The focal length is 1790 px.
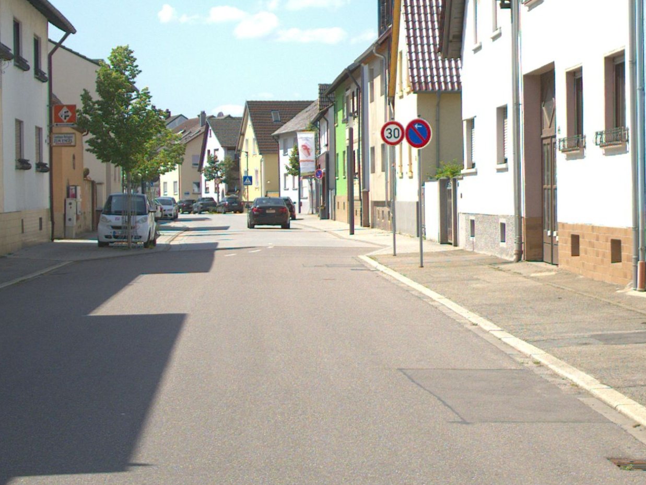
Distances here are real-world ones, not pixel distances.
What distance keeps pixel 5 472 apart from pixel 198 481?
1131mm

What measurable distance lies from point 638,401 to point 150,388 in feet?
12.4

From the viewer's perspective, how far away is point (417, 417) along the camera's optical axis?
40.6 ft

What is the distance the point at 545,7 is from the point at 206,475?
81.4 feet

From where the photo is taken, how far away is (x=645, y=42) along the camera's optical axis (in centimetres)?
2480

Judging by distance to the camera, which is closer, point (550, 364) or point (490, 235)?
point (550, 364)

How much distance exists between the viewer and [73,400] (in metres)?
13.3

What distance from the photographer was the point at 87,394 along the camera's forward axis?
1378 centimetres

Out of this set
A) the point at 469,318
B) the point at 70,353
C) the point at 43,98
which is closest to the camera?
the point at 70,353

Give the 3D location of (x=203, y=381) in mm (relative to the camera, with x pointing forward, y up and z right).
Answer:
(14503, -1115, -964)

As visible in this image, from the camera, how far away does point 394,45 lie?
223 feet

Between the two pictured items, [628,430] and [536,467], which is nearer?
[536,467]

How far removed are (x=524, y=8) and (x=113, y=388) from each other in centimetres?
2356

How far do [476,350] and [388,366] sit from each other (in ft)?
5.33

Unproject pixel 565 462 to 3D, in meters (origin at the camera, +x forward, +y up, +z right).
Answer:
(10.39, -1.27, 1.41)

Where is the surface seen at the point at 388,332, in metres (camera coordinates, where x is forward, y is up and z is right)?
(19.57, -0.97, 0.71)

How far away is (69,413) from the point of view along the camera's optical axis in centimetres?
1254

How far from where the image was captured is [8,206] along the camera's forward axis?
142ft

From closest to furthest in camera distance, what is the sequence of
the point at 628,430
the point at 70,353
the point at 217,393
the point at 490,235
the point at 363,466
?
the point at 363,466, the point at 628,430, the point at 217,393, the point at 70,353, the point at 490,235

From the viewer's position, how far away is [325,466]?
10.0 meters

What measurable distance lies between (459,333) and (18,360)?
5.13 meters

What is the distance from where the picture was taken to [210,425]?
11.7m

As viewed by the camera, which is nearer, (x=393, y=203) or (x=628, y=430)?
(x=628, y=430)
